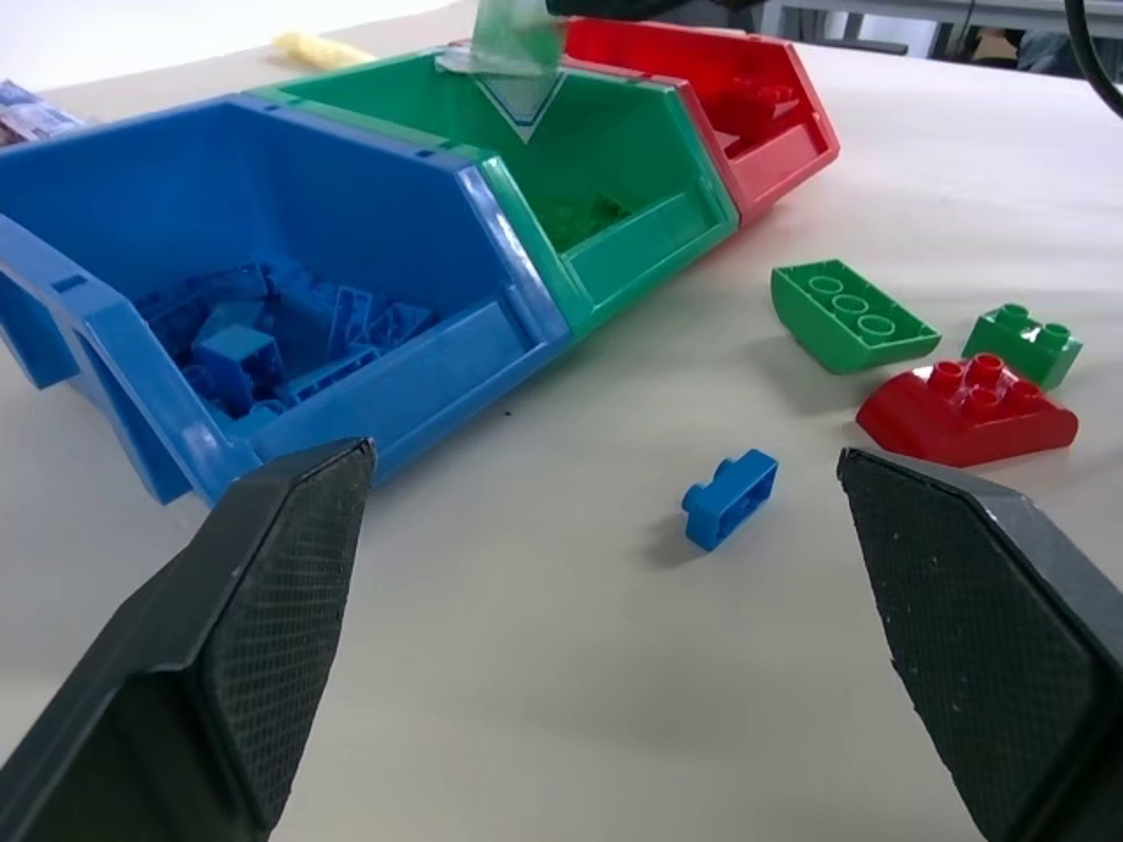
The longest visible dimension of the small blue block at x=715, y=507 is 3.4 cm.
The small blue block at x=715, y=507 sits 19.1 cm from the camera.
